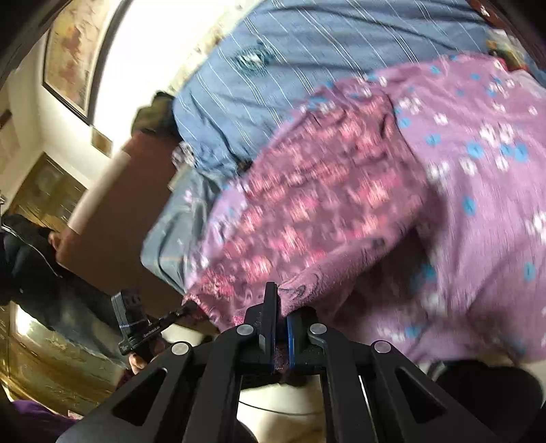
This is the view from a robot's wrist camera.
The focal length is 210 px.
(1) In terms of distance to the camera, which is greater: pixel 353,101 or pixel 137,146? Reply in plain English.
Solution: For pixel 353,101 versus pixel 137,146, the deeper object is pixel 137,146.
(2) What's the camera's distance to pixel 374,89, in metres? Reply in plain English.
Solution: From where the picture was taken, pixel 374,89 is about 0.382 m away.
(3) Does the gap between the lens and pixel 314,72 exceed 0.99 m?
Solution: Nope
